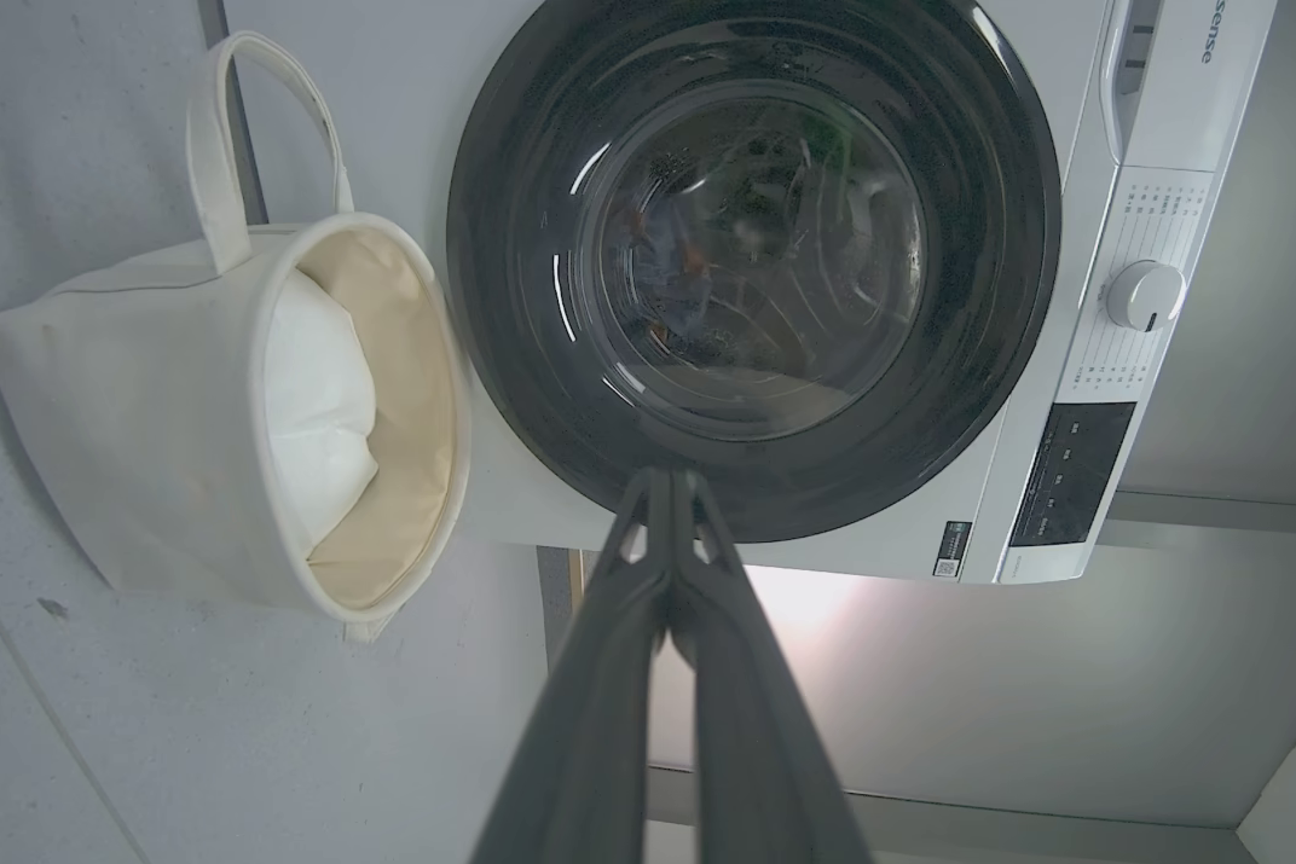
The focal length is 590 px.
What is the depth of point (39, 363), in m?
0.323
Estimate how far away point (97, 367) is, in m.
0.321
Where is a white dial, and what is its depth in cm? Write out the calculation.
Pixel: (1144, 294)
Edges: (1110, 285), (1178, 305)
Apparent size = √((1178 − 1110)² + (305 − 285)²) = 71 px
Real size ≈ 5.4 cm
Depth = focal length × real size ÷ apparent size = 590 × 5.4 ÷ 71 = 44.9 cm
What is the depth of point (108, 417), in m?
0.326
